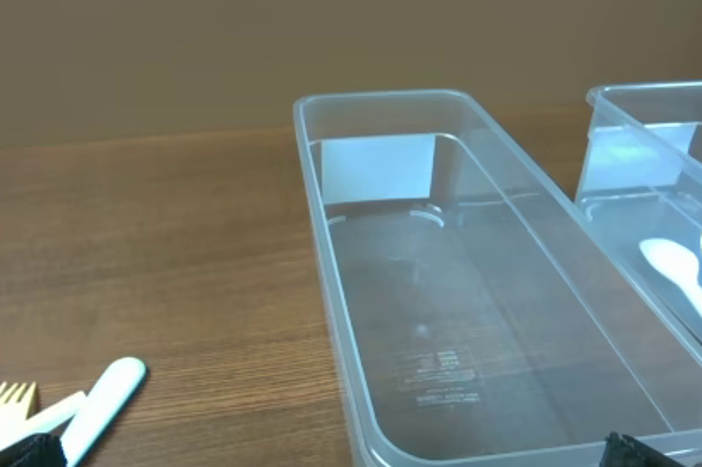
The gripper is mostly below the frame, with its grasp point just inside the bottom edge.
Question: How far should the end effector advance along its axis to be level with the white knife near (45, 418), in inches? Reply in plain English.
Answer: Moving straight along its axis, the tool tip reaches the level of the white knife near (45, 418) after 6.1 inches.

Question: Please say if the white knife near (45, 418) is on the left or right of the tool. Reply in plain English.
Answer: Relative to the gripper, the white knife near (45, 418) is on the left.

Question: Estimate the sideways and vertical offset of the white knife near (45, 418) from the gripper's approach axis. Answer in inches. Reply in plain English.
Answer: In the gripper frame, pointing the fingers straight at the white knife near (45, 418) calls for a shift of 6.0 inches to the left and 5.0 inches down.

